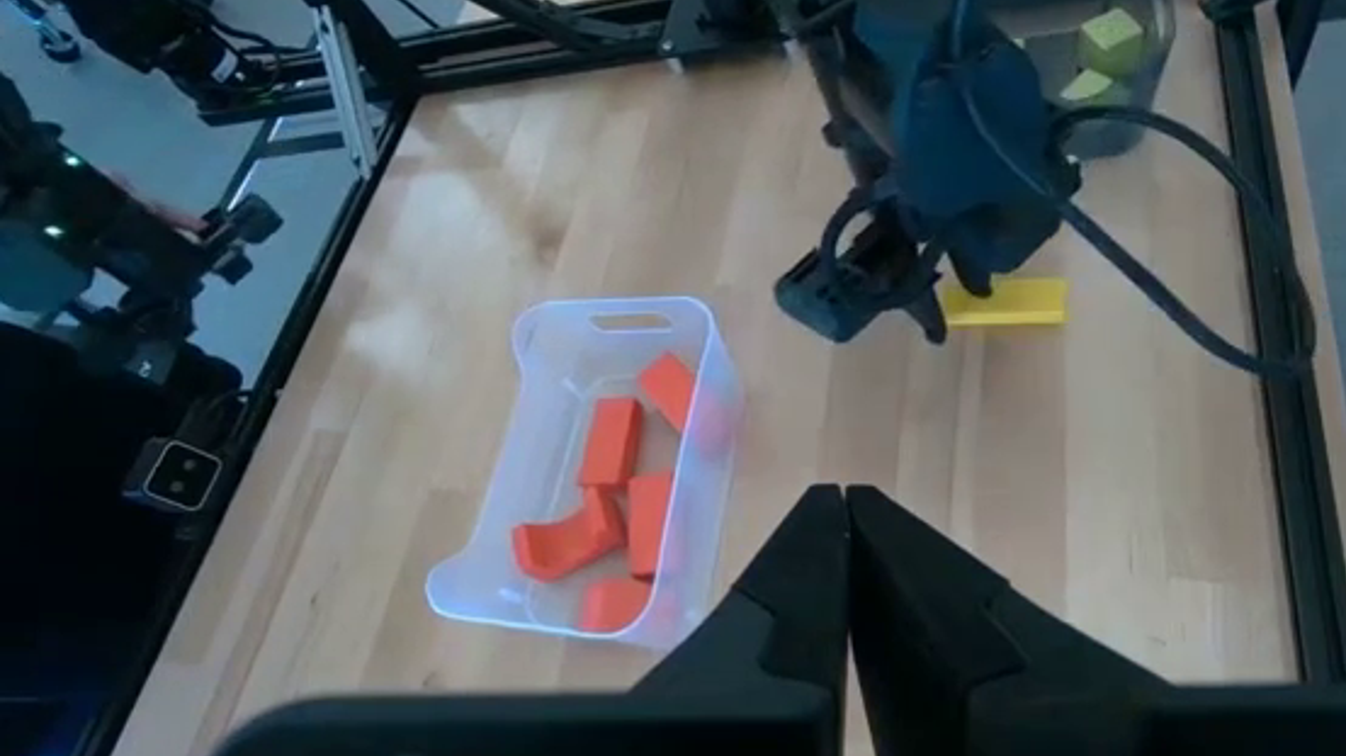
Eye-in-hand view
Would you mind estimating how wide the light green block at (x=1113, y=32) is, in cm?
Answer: I'd put it at 4.2 centimeters.
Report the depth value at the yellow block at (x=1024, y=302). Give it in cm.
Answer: 47.9 centimeters.
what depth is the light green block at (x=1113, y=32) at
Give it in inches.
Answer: Depth: 20.7 inches.
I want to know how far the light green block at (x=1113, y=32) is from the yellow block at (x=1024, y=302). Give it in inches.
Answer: 8.2 inches
